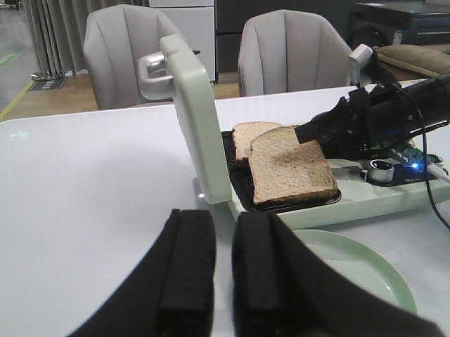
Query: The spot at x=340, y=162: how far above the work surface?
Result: 6.1 cm.
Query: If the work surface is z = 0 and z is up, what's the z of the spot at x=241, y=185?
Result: 5.3 cm.
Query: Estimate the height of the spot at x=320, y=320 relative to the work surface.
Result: 27.2 cm.
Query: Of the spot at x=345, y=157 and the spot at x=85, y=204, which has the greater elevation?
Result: The spot at x=345, y=157.
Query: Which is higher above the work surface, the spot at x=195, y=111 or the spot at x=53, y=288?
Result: The spot at x=195, y=111.
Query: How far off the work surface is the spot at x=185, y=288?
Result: 26.8 cm.
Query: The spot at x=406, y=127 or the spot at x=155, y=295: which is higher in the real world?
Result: The spot at x=155, y=295.
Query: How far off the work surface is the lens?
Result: 33.0 cm.
